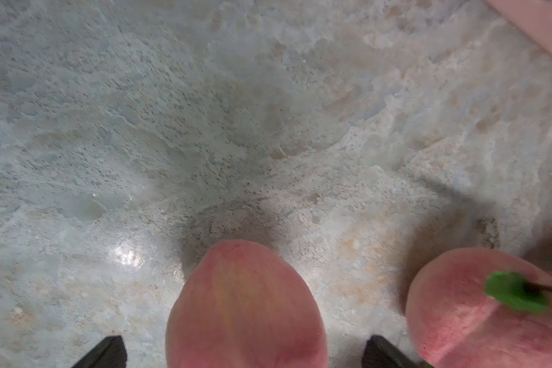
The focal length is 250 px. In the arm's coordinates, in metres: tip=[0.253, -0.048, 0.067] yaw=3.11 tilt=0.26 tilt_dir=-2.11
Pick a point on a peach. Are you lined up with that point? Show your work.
Peach: at (244, 334)
Where the gripper would land: (242, 346)
Gap right in the picture ≈ 0.001 m
Gap up in the picture ≈ 0.007 m
Picture right, in the arm's axes = (cos(yaw), sin(yaw)) = (cos(3.11), sin(3.11)) = (-1.000, 0.032)
Picture up, in the arm's axes = (-sin(yaw), cos(yaw)) = (-0.032, -1.000)
Move = gap right × picture right + gap up × picture up = 0.001 × (-1.000, 0.032) + 0.007 × (-0.032, -1.000) = (-0.001, -0.007) m
Target = tip + move = (0.253, -0.048) + (-0.001, -0.007) = (0.252, -0.055) m
Length of the move = √((-0.001)² + (-0.007)²) = 0.007 m
Lined up (within 0.02 m)? 0.007 < 0.02, so yes
